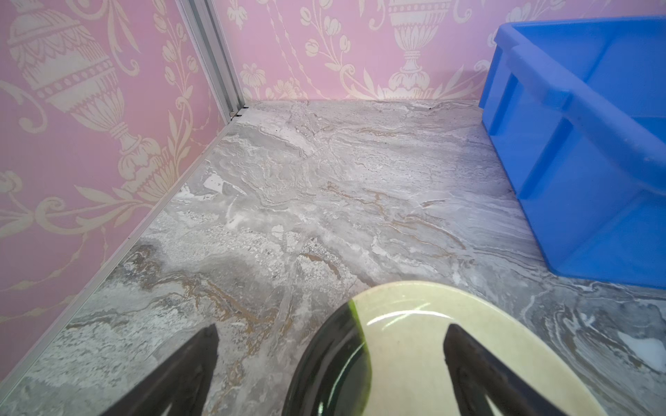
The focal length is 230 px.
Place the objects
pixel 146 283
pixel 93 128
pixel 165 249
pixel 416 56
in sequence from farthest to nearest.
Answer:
1. pixel 416 56
2. pixel 93 128
3. pixel 165 249
4. pixel 146 283

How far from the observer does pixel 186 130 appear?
0.366 meters

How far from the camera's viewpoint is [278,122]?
352 millimetres

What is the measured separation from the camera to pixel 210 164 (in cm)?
29.5

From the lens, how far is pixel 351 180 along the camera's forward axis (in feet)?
0.831

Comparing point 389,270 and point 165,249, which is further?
point 165,249

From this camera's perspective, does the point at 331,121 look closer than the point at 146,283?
No

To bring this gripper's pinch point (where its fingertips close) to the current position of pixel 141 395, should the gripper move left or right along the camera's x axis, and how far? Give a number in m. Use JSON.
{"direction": "left", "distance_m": 0.051}

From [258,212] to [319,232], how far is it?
6.7 centimetres

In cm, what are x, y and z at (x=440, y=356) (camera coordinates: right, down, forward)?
(6.3, 8.2, 13.4)

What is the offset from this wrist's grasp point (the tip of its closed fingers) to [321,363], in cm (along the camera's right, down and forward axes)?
(-0.5, 3.0, 3.1)

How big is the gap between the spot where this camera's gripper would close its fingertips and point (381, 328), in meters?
0.060

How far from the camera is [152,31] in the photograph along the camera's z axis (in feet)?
0.990

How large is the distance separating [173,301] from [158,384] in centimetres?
13.4

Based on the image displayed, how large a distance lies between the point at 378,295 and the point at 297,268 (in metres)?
0.070

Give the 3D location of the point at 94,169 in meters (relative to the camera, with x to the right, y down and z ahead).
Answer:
(-0.252, -0.035, 0.248)

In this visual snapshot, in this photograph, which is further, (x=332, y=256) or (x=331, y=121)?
(x=331, y=121)

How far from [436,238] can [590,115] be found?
0.371ft

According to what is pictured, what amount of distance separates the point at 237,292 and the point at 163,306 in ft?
0.182

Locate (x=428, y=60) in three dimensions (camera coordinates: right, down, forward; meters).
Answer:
(0.153, -0.210, 0.361)

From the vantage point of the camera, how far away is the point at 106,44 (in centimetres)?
25.3

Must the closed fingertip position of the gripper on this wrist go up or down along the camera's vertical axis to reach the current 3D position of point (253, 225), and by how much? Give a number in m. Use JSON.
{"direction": "up", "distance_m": 0.032}

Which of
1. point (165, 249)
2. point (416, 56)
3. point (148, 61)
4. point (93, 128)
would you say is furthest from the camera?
point (416, 56)

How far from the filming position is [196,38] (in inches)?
14.50

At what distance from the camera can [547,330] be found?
0.477 ft

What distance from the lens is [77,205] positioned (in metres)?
0.235
